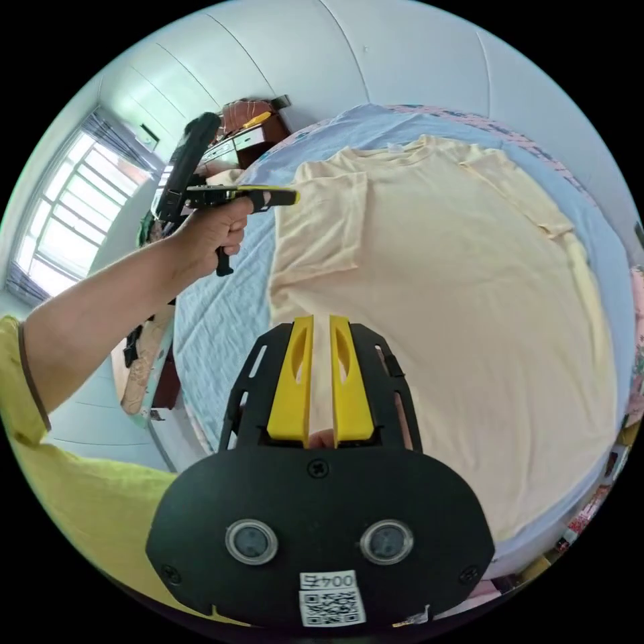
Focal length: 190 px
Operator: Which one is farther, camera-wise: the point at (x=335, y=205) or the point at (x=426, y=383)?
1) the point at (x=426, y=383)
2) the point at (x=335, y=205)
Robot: 2
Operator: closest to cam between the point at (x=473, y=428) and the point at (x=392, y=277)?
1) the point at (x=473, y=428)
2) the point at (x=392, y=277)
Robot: 1
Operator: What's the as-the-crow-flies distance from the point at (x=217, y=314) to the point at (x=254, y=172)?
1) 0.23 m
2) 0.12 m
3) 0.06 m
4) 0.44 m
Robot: 4
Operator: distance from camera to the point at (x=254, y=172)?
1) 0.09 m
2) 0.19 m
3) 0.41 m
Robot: 3
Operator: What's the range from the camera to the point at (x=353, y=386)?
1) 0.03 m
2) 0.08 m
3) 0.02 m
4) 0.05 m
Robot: 2
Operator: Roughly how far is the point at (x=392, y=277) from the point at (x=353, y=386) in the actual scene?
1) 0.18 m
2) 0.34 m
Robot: 1
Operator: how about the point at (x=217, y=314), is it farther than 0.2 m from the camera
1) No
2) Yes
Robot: 2
